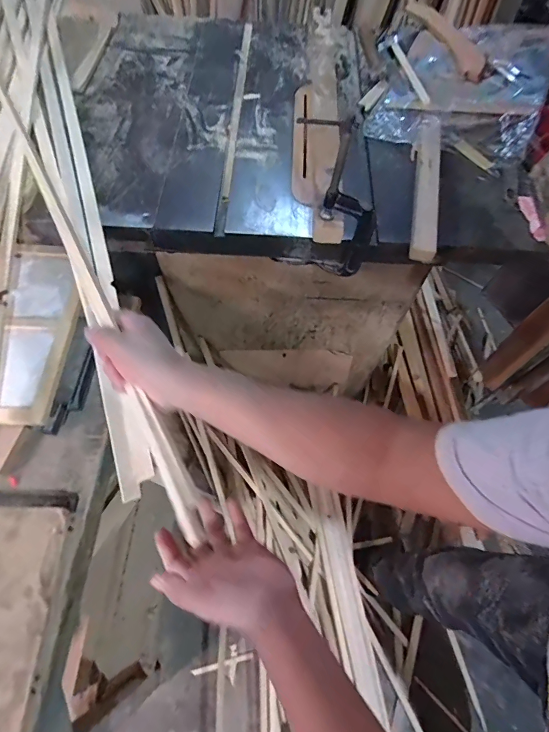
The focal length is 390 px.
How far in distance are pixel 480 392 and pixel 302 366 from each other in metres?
0.689

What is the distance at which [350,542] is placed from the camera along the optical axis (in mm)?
1106

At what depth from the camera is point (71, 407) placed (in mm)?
622

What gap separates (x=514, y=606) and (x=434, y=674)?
76.7cm

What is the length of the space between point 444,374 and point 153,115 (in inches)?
44.44

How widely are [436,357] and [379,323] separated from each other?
530 millimetres

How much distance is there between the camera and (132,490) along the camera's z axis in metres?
0.477

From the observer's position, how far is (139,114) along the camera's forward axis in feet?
2.753

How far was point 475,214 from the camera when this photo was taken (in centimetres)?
69.5

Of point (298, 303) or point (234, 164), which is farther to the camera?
point (298, 303)

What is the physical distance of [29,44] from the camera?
893 millimetres

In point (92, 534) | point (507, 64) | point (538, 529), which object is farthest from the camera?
point (507, 64)

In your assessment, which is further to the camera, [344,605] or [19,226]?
[344,605]

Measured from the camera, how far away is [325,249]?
693 millimetres

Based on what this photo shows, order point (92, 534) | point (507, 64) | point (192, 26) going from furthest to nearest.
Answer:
point (192, 26) > point (507, 64) > point (92, 534)

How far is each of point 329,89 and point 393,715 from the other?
1.532m

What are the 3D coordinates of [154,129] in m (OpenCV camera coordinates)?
(-0.247, -0.487, 0.812)

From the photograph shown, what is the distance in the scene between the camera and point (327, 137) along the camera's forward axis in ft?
2.393

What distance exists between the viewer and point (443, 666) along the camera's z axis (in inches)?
43.74

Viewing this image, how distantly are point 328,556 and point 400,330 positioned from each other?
764 mm

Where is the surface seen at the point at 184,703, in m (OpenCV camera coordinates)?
(-0.246, 0.924, 1.078)

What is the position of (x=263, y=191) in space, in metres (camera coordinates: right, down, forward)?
(-0.021, -0.325, 0.733)

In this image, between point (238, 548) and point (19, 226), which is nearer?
point (238, 548)
